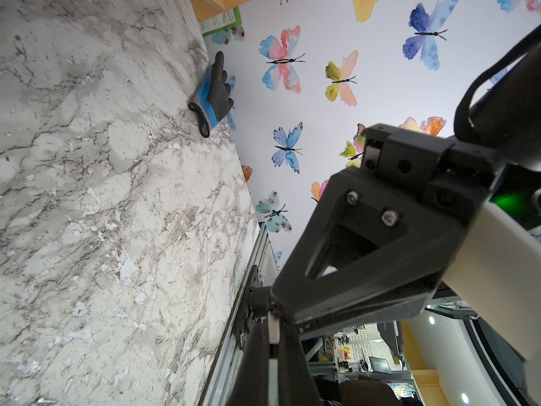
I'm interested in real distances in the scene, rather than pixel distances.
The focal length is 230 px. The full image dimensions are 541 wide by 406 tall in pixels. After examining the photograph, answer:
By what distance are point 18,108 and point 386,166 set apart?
0.268 metres

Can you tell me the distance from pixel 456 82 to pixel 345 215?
714 mm

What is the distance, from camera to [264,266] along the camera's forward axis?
703mm

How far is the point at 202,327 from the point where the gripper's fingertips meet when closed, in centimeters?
31.2

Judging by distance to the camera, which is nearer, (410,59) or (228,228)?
(228,228)

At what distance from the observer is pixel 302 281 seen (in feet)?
0.284

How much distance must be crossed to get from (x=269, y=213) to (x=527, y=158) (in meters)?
0.683

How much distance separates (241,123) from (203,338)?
1.793 feet

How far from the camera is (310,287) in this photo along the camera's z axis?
85mm

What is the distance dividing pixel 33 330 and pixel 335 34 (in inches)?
28.77

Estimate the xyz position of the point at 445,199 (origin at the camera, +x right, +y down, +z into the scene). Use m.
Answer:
(0.072, -0.001, 0.093)

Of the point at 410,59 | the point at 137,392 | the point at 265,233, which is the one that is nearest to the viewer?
the point at 137,392

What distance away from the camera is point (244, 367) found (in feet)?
0.222

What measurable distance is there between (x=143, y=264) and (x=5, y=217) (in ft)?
0.422

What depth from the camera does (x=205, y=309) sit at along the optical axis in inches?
14.68

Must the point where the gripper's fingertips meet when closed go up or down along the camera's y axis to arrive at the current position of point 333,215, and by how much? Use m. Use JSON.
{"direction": "up", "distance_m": 0.046}

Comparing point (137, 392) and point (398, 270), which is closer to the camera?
point (398, 270)

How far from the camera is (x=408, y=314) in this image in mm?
104

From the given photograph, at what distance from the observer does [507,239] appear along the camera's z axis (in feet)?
0.298

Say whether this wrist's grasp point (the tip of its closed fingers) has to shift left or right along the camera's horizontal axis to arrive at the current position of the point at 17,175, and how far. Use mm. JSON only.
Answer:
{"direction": "left", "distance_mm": 191}

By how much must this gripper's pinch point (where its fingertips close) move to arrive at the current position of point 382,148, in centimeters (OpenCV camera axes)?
(5.2, -7.6, 1.3)

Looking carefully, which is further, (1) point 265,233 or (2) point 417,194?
(1) point 265,233

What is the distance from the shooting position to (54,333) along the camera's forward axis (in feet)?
0.573

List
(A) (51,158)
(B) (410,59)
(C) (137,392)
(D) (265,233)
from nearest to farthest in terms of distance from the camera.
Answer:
(A) (51,158)
(C) (137,392)
(B) (410,59)
(D) (265,233)

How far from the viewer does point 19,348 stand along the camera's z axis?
154 millimetres

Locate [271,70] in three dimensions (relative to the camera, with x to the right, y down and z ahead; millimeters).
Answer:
(3, -342, 638)

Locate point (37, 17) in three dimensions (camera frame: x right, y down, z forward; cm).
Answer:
(-20.8, -15.4, 20.6)
